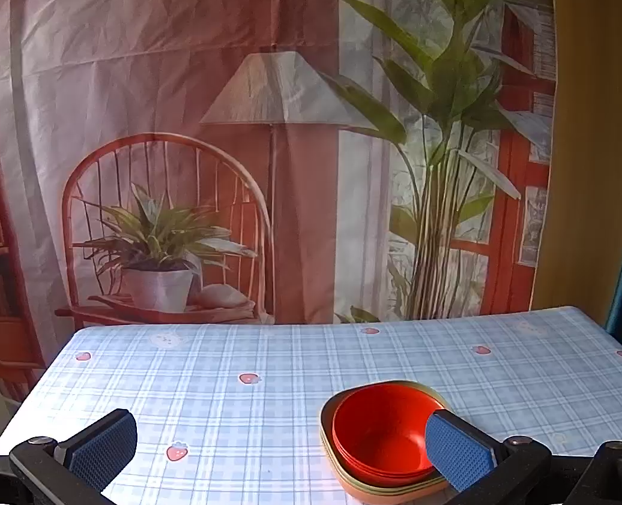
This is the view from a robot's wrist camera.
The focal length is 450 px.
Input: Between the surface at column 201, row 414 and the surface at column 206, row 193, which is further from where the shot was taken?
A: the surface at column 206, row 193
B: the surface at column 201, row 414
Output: A
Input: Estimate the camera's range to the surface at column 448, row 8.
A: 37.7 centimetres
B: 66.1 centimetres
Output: B
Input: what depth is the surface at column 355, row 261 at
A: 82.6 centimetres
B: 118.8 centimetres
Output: A
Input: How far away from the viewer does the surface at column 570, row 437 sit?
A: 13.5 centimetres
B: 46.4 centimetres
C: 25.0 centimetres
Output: B
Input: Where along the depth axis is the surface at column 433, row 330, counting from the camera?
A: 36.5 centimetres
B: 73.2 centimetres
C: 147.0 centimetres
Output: B
